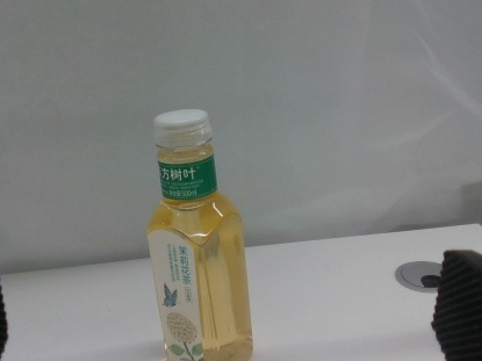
What side-to-side motion aligns the claw with the small grey round grommet? Roughly is fine. Tell me briefly.
=> For the small grey round grommet: 20 centimetres right.
Question for the scene: gripper goes 50 centimetres ahead in its facing direction — is the bottle still beyond it? Write 1 for yes and 0 for no.
=> 0
Tell me whether the bottle is left or right of the end effector. Answer in a sentence.
=> I'd say left.
